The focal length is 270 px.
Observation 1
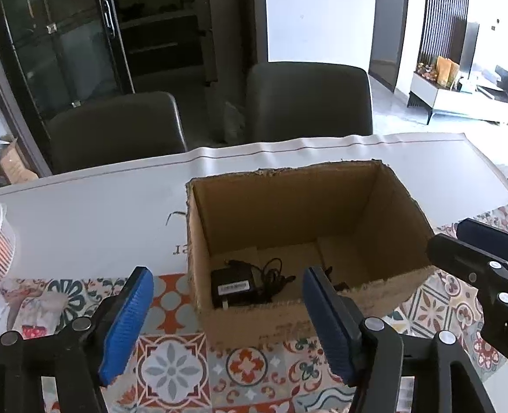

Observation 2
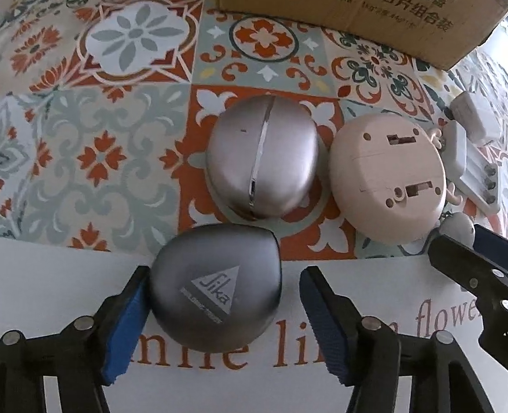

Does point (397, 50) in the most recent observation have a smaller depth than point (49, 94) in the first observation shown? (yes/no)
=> Yes
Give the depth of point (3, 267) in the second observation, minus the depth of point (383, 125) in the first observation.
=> -1991 millimeters
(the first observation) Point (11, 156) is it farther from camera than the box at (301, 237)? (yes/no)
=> Yes
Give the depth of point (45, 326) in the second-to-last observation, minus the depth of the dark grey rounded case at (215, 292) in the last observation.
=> 168 millimeters
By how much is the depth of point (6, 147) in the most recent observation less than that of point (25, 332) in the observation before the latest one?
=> 117 millimeters
